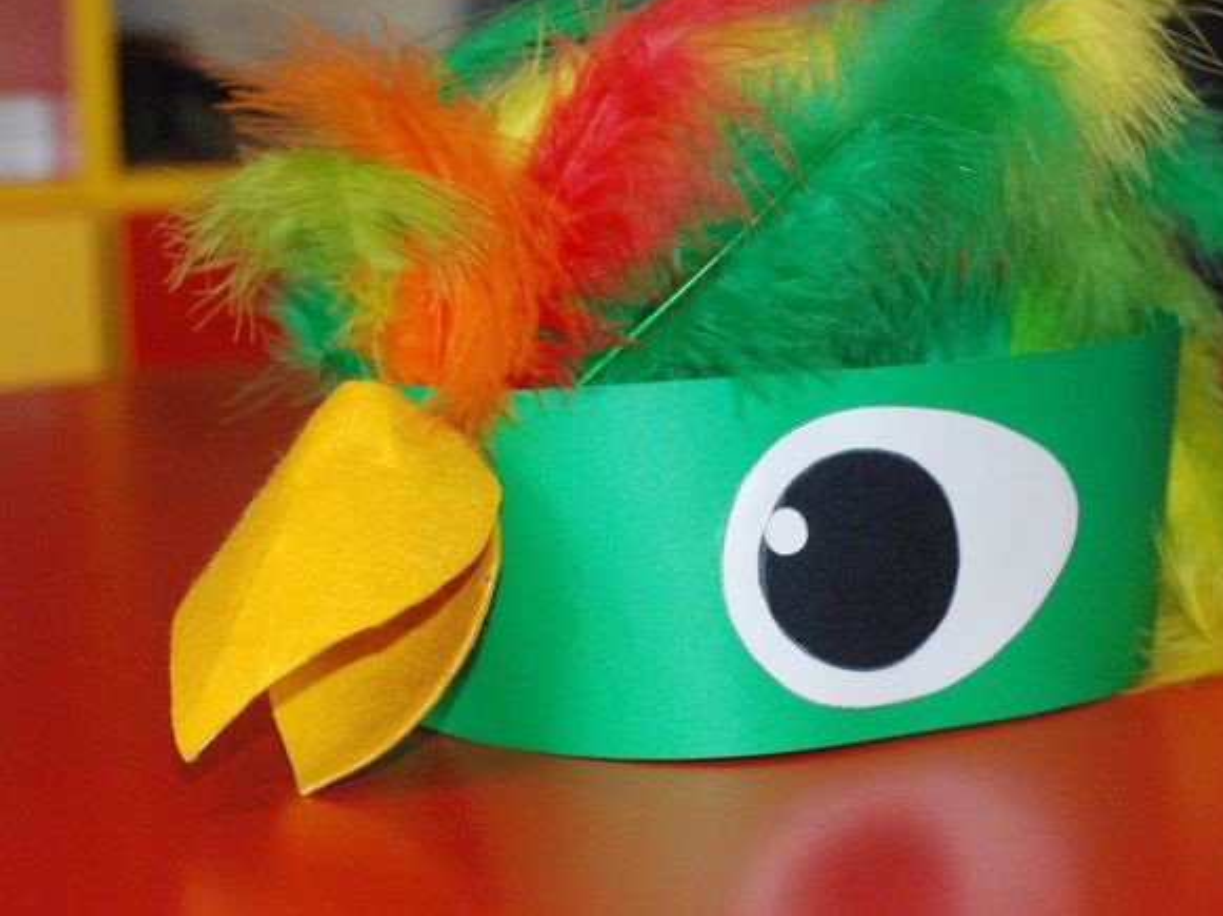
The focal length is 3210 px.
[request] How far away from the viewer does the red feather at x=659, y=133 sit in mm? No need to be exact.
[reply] about 685 mm
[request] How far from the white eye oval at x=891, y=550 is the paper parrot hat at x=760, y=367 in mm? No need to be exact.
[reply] about 51 mm
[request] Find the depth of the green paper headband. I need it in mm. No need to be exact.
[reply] about 700 mm
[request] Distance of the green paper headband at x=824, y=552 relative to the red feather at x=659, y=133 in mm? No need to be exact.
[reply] about 98 mm
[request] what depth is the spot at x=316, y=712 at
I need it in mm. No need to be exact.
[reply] about 682 mm
